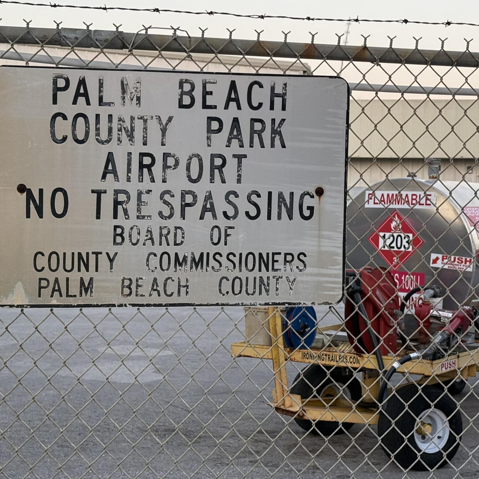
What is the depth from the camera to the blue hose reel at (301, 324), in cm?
496.9
